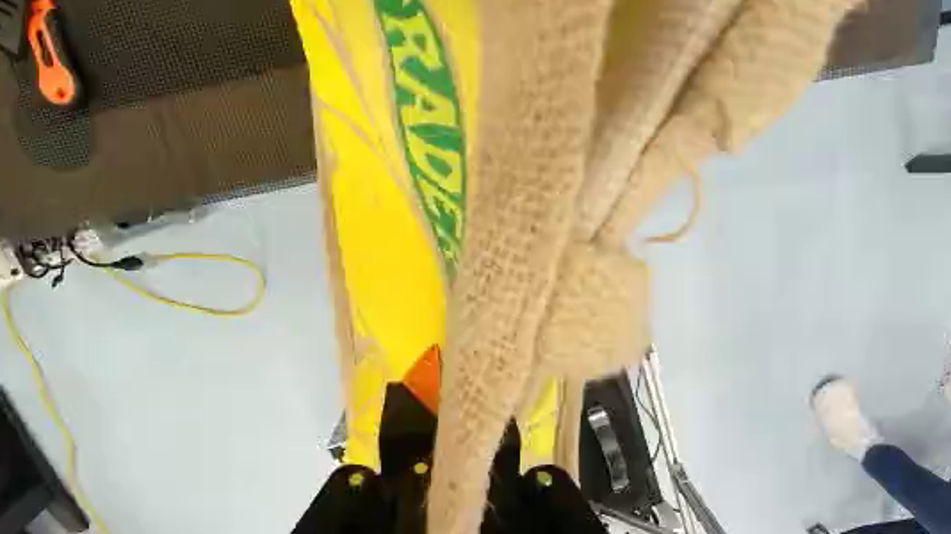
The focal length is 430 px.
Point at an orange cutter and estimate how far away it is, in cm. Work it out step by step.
Location: (52, 54)
Opposite edges: (33, 3), (66, 106)
Size in the image = sqrt((66 - 33)**2 + (106 - 3)**2) = 108 px
Physical size ~ 10.4 cm
Depth = focal length * physical size / size in the image = 430 * 10.4 / 108 = 41.4 cm
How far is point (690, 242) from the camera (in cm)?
115.5
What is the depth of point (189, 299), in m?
1.211
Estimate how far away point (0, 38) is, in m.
0.417
